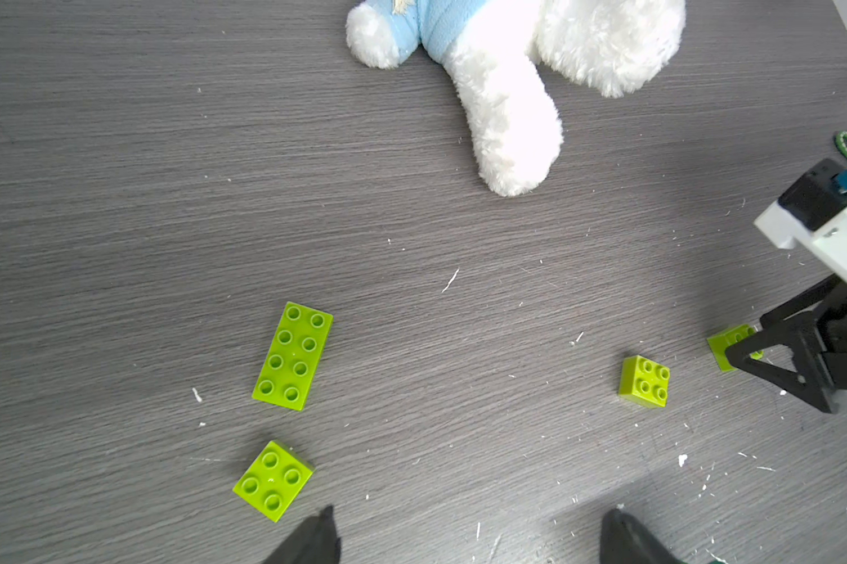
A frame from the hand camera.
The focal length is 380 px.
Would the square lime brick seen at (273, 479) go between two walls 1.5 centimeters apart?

no

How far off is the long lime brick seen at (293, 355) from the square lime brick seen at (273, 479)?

7.3 centimeters

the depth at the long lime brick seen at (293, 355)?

25.1 centimeters

